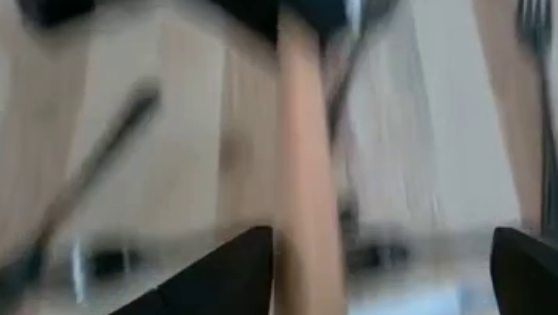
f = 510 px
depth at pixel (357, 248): 0.274 m
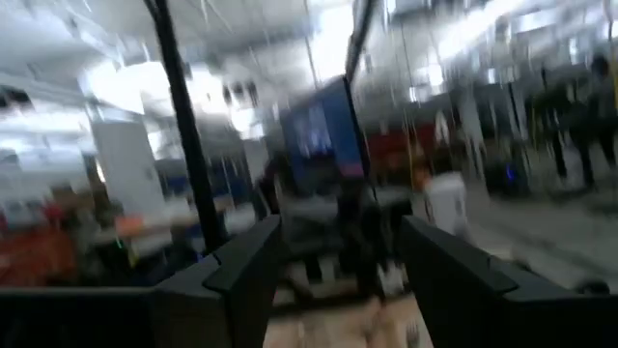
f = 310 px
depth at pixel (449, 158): 4.899 m
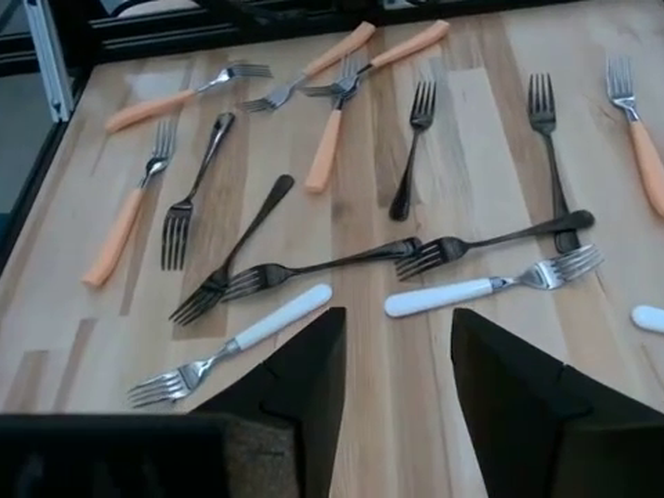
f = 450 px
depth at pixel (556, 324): 0.330 m
